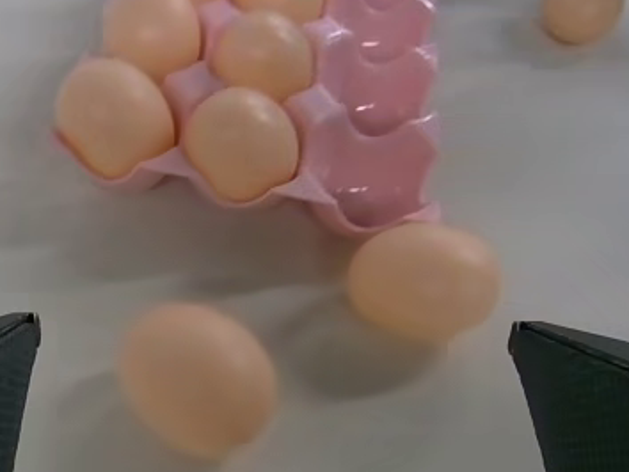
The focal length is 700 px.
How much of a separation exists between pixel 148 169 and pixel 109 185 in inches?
0.77

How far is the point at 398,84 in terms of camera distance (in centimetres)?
29.6

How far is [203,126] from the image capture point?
23.8cm

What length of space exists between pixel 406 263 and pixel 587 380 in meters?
0.130

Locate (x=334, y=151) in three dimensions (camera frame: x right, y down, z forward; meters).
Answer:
(0.007, -0.030, 0.259)

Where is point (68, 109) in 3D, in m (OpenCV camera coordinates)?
(-0.087, -0.045, 0.245)

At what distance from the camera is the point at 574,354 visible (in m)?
0.091

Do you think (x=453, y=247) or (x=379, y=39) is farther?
(x=379, y=39)

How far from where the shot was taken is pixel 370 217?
0.870ft

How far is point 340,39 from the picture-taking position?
0.937ft

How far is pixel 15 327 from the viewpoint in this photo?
0.089 meters

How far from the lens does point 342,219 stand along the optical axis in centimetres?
24.5

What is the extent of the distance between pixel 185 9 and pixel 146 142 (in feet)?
0.178

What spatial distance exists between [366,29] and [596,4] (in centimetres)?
12.8

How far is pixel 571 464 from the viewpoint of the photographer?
0.290ft

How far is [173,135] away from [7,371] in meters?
0.181

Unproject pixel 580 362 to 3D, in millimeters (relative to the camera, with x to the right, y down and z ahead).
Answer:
(32, 16, 89)

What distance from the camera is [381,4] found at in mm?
331

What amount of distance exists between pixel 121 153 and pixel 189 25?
0.184ft
